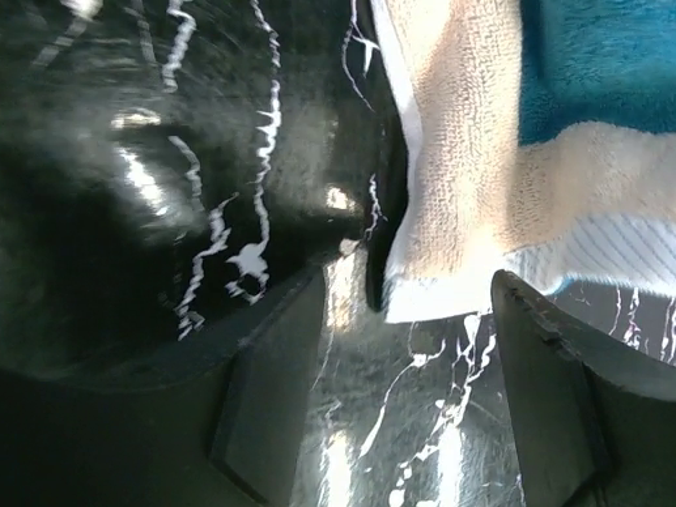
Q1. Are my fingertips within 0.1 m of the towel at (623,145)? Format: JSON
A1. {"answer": true}

